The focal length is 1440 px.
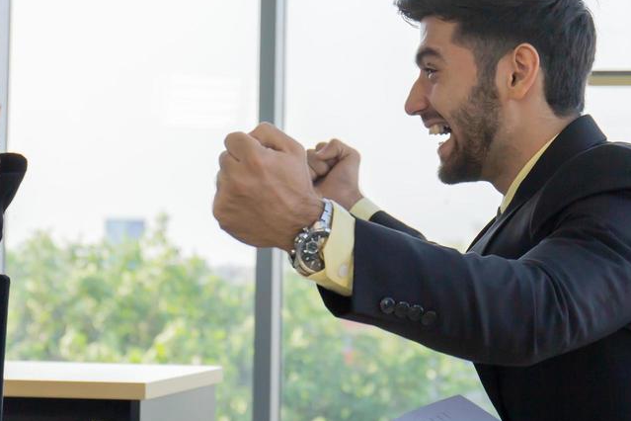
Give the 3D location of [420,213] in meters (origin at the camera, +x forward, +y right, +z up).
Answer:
(4.32, 0.31, -0.01)

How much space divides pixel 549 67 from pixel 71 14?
2.86 metres

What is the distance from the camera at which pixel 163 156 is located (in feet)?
14.5

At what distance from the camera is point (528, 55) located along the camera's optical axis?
1.93 metres

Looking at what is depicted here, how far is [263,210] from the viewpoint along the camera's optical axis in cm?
143

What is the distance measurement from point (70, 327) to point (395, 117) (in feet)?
3.92

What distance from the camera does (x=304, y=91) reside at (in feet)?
14.5

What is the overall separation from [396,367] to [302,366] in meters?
0.29

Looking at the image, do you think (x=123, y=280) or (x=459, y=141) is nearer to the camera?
(x=459, y=141)

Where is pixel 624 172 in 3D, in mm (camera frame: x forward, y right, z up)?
(1663, 352, 44)

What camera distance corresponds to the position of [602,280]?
1571 millimetres

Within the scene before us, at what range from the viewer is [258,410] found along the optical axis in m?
4.42

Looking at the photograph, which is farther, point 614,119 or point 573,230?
point 614,119

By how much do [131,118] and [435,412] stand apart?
108 inches

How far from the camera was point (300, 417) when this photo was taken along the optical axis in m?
4.43

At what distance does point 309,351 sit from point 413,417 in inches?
102

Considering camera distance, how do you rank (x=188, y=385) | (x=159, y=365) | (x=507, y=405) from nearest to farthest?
(x=507, y=405) < (x=188, y=385) < (x=159, y=365)

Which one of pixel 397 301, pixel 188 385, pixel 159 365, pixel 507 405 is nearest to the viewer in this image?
pixel 397 301

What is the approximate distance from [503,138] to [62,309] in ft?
9.05

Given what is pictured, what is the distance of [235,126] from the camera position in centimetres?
449

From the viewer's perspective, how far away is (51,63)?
4556 millimetres

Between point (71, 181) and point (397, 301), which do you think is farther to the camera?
point (71, 181)

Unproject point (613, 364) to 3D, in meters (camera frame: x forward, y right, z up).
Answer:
(1.71, 0.35, -0.18)
